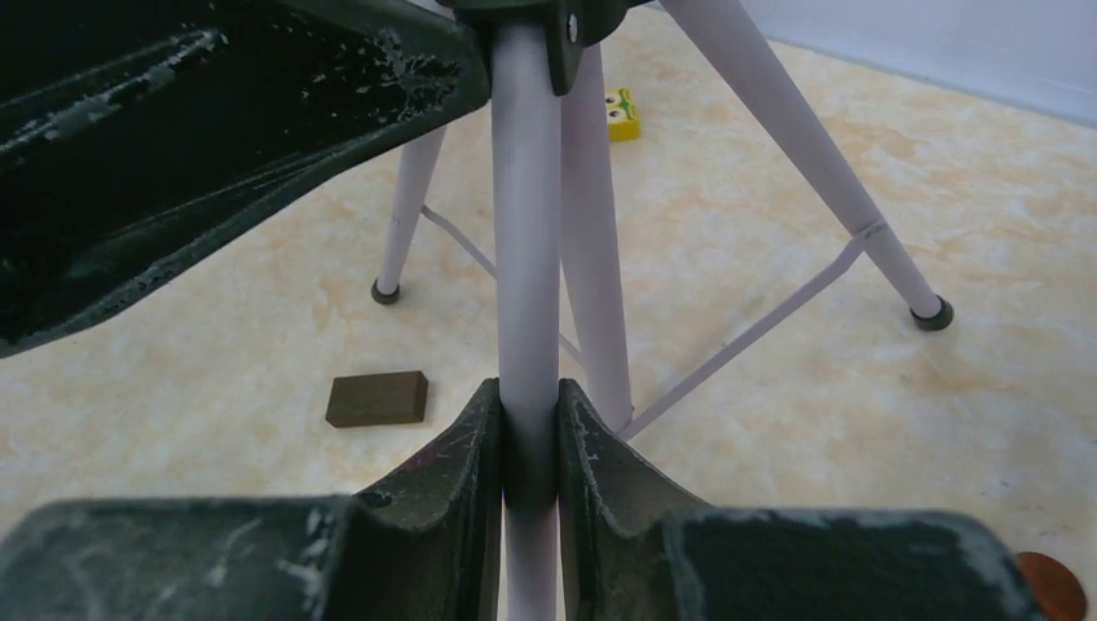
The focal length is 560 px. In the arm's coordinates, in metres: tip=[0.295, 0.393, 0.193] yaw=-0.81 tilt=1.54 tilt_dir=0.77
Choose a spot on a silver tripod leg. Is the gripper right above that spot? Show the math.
Silver tripod leg: pixel (587, 219)
Spot straight below the gripper: (533, 391)
Error right in the image ≈ 0.019 m
Error up in the image ≈ 0.046 m
Image right, in the arm's axes = (cos(yaw), sin(yaw)) = (cos(-0.81), sin(-0.81)) = (0.689, -0.724)
Image up, in the arm's axes = (-sin(yaw), cos(yaw)) = (0.724, 0.689)
Move = error right × image right + error up × image up = 0.019 × (0.689, -0.724) + 0.046 × (0.724, 0.689) = (0.046, 0.018) m
New position = tip + move = (0.295, 0.393) + (0.046, 0.018) = (0.341, 0.411) m
Length of the move = √(0.046² + 0.018²) = 0.049 m
Lined up (within 0.02 m)? 0.049 ≥ 0.02, so no
